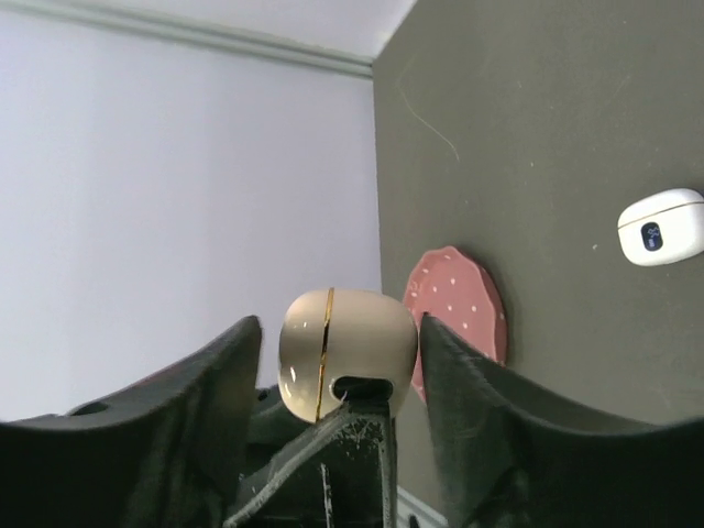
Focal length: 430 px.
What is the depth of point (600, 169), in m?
0.337
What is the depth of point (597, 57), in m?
0.342
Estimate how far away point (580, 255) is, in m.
0.353
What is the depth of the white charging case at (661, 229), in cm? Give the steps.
Real span ~ 4.6 cm
Edge pixels: (661, 193), (661, 264)
Span in pixels = 264 - 193 = 71 px
Depth = focal length * real span / span in pixels = 430 * 4.6 / 71 = 27.9 cm
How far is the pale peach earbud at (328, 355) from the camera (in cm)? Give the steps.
Real span ~ 4.2 cm
Edge pixels: (279, 354), (414, 358)
Span in pixels = sqrt((414 - 279)**2 + (358 - 354)**2) = 135 px
Depth = focal length * real span / span in pixels = 430 * 4.2 / 135 = 13.4 cm
